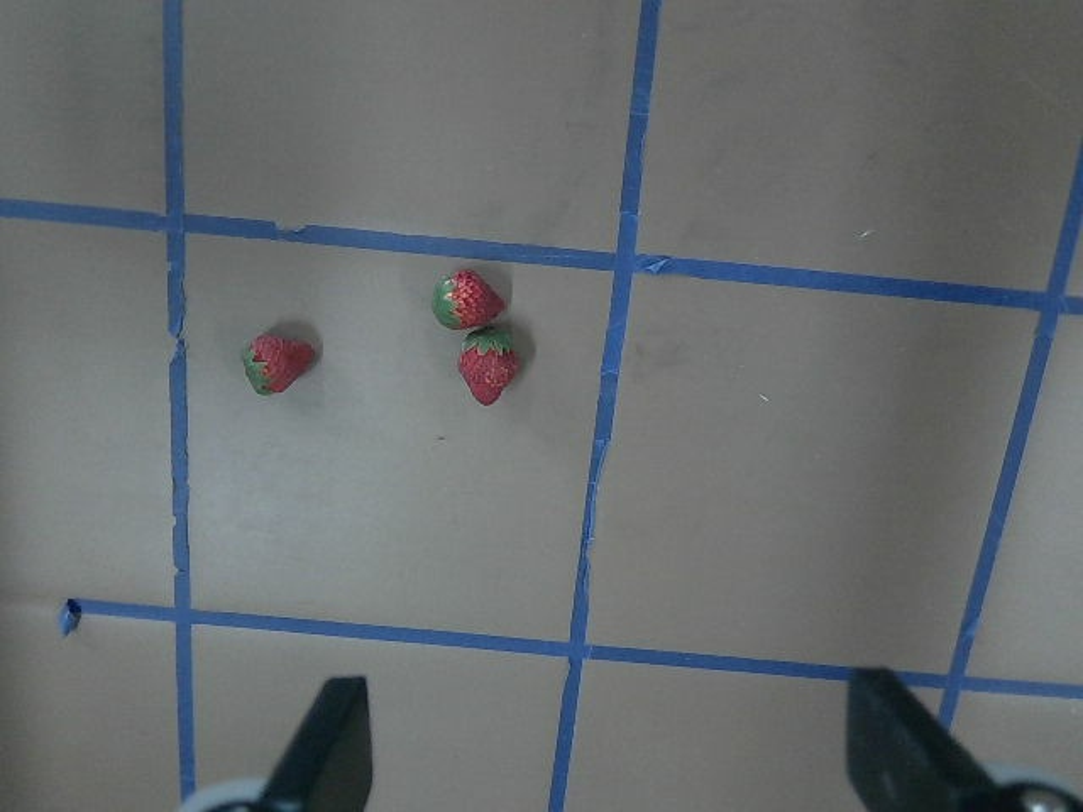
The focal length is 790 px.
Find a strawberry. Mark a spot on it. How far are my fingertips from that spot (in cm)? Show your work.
Where the fingertips would meet: at (603, 691), depth ≈ 16.0 cm
Strawberry: at (464, 300), depth ≈ 40.4 cm
Forward = object depth - fingertip depth = 40.4 - 16.0 = 24.4 cm
Right of the fingertips ≈ -5.3 cm
Down from the fingertips ≈ -11.4 cm
Distance = √(forward² + right² + down²) = √(24.4² + (-5.3)² + (-11.4)²) = 27.4 cm
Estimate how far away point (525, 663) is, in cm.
48.8
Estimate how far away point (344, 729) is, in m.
0.128
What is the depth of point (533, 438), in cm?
45.2
